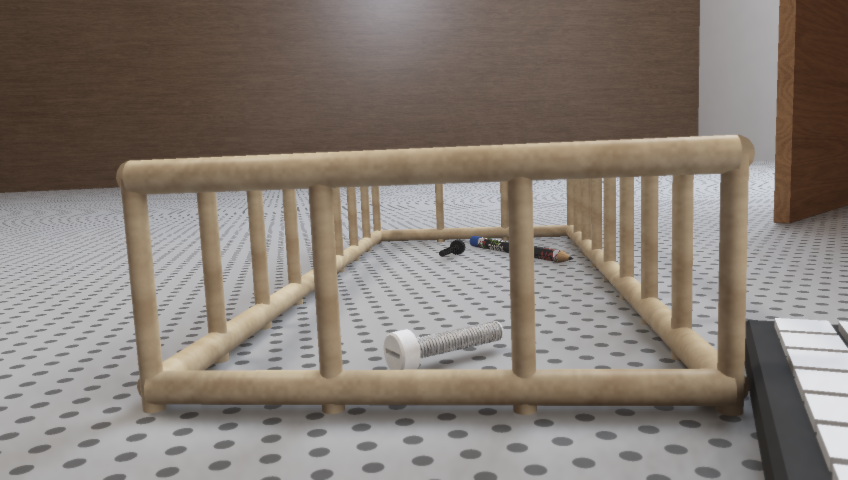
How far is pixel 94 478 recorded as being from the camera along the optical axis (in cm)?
16.3

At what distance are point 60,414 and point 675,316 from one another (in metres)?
0.212

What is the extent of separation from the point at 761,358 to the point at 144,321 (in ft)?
0.618

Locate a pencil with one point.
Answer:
(504, 248)

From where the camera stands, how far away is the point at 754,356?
19.6 cm

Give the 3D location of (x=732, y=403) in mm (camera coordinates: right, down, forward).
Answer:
(88, 47, 184)

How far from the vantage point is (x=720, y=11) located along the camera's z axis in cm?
347.5

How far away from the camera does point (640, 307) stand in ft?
0.924

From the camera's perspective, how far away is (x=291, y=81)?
3223mm

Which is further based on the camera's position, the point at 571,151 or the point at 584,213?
the point at 584,213

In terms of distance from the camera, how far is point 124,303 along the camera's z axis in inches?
14.87

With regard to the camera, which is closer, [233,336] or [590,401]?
[590,401]

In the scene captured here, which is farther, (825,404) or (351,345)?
(351,345)

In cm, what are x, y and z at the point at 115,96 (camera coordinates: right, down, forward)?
(-146.5, -68.1, 306.2)

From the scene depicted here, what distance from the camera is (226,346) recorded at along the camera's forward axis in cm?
25.2

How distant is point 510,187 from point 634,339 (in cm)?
11.5

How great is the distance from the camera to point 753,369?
18.7 centimetres

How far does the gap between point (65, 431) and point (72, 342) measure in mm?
115
